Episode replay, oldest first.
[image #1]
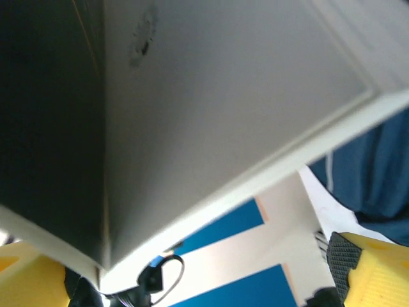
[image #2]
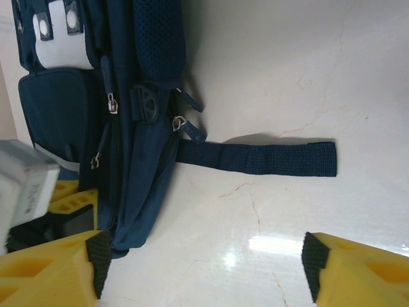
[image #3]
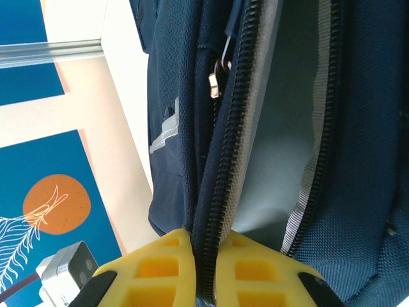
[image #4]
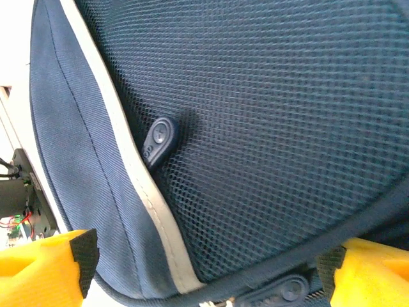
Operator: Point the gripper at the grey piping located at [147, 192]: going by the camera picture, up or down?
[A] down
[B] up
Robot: [B]
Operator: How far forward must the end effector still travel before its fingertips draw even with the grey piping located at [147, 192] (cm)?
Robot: 1.3 cm
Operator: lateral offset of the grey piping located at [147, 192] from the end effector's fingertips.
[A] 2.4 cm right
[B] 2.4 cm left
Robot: [B]
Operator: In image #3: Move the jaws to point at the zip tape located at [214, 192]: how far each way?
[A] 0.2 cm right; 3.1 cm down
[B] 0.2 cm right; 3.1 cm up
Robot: [B]
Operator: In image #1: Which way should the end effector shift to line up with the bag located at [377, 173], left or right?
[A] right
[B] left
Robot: [A]
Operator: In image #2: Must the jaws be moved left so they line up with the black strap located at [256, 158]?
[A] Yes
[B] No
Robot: [B]
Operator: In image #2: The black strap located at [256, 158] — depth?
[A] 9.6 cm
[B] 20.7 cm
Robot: [B]
